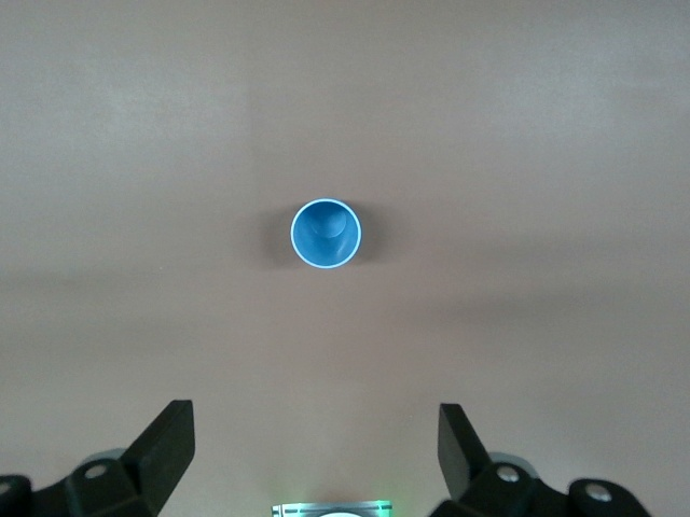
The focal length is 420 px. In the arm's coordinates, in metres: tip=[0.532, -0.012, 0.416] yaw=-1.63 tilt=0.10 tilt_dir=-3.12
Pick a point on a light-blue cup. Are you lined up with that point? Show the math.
Light-blue cup: pixel (327, 228)
Going straight down, the gripper lands at: (334, 240)
Offset right in the image ≈ -0.010 m
Offset up in the image ≈ 0.013 m
Image right, in the arm's axes = (cos(yaw), sin(yaw)) = (cos(-1.63), sin(-1.63)) = (-0.059, -0.998)
Image up, in the arm's axes = (-sin(yaw), cos(yaw)) = (0.998, -0.059)
Move = offset right · image right + offset up · image up = -0.010 · (-0.059, -0.998) + 0.013 · (0.998, -0.059) = (0.014, 0.009) m
Goal = tip + move = (0.532, -0.012) + (0.014, 0.009) = (0.546, -0.003) m
Length of the move = √(0.014² + 0.009²) = 0.017 m
Lined up (within 0.02 m)? 0.017 < 0.02, so yes
